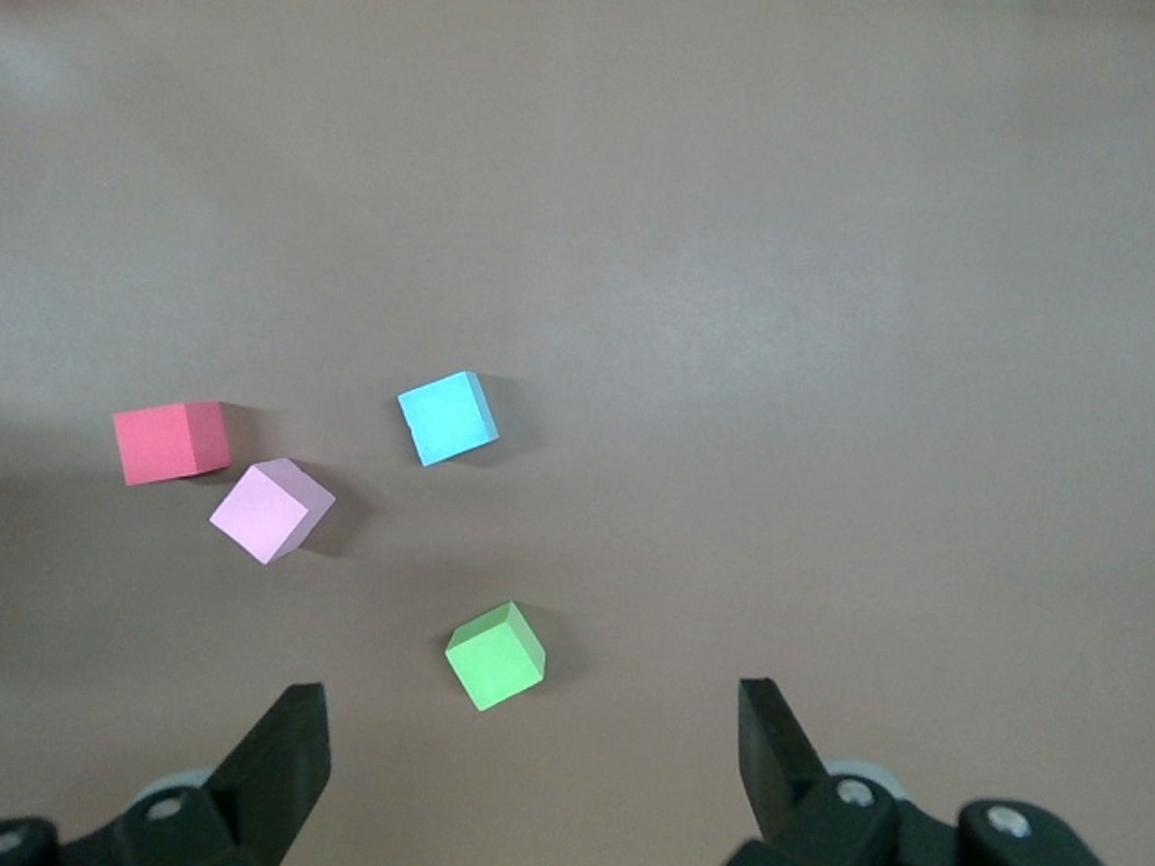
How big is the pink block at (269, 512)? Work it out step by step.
Real size ≈ 7.9 cm
Opposite edges: (243, 546), (302, 471)
Apparent size = sqrt((302 - 243)^2 + (546 - 471)^2) = 95 px
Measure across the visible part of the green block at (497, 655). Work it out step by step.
Real size ≈ 7.3 cm
Opposite edges: (456, 676), (535, 636)
Apparent size = sqrt((535 - 456)^2 + (676 - 636)^2) = 89 px
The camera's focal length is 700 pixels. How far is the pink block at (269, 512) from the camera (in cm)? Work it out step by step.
Depth = focal length * real size / apparent size = 700 * 7.9 / 95 = 58.2 cm
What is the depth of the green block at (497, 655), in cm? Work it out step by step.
Depth = focal length * real size / apparent size = 700 * 7.3 / 89 = 57.4 cm
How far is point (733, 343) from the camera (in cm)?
61.6
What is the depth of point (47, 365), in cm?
62.0
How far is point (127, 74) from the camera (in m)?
0.604
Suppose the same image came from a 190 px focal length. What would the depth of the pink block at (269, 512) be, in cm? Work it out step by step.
Depth = focal length * real size / apparent size = 190 * 7.9 / 95 = 15.8 cm
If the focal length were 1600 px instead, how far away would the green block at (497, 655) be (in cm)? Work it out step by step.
Depth = focal length * real size / apparent size = 1600 * 7.3 / 89 = 131.2 cm
